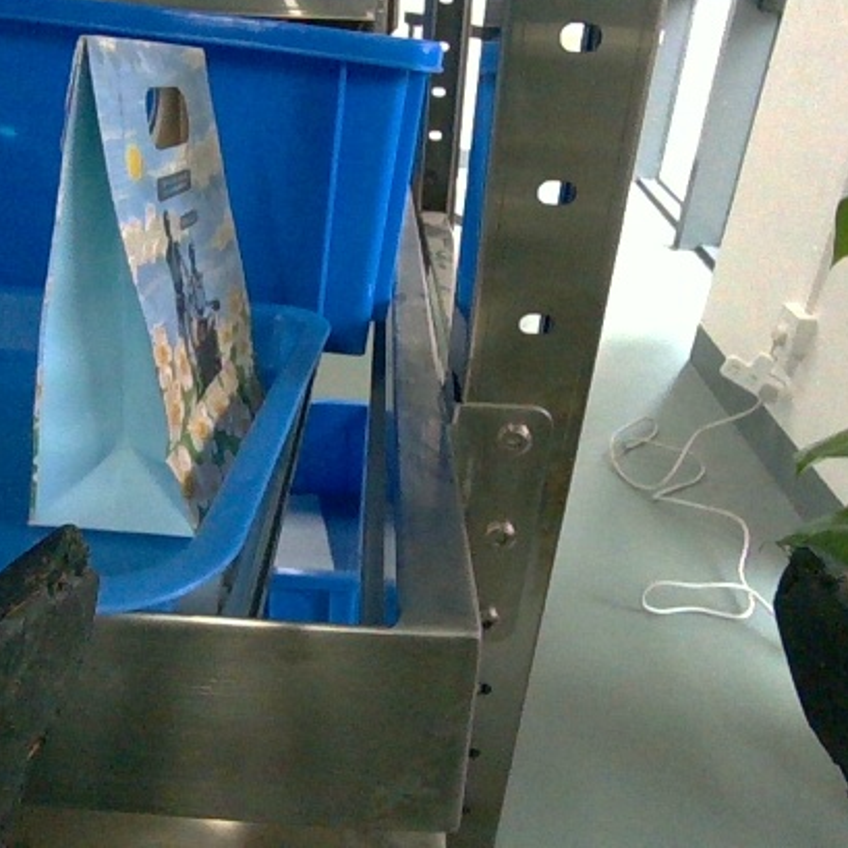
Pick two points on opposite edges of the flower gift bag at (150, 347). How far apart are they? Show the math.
Actual span ~ 16.7 cm
Edge pixels: (140, 531), (169, 47)
Span in pixels = sqrt((169 - 140)**2 + (531 - 47)**2) = 485 px
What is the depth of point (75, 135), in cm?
23.2
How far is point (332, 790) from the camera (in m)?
0.218
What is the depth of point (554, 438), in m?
0.328
